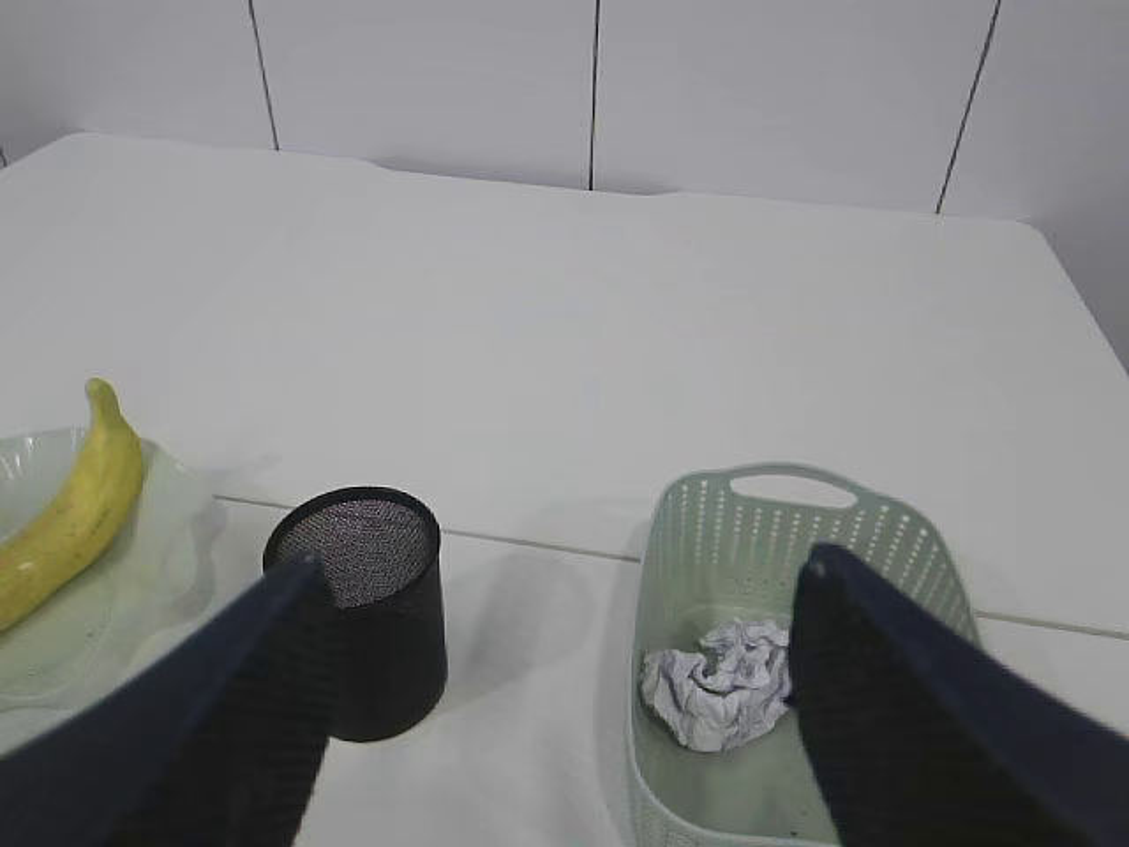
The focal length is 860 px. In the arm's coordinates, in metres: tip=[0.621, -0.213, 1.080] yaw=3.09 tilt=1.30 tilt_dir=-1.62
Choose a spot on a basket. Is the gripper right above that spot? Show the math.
Basket: at (727, 551)
Spot straight below the gripper: below the image
Gap right in the image ≈ 0.109 m
Gap up in the image ≈ 0.250 m
Image right, in the arm's axes = (cos(yaw), sin(yaw)) = (cos(3.09), sin(3.09)) = (-0.999, 0.052)
Image up, in the arm's axes = (-sin(yaw), cos(yaw)) = (-0.052, -0.999)
Move = gap right × image right + gap up × image up = 0.109 × (-0.999, 0.052) + 0.250 × (-0.052, -0.999) = (-0.122, -0.244) m
Goal = tip + move = (0.621, -0.213) + (-0.122, -0.244) = (0.499, -0.457) m
Distance to move = √((-0.122)² + (-0.244)²) = 0.273 m
Lined up (within 0.02 m)? 0.273 ≥ 0.02, so no
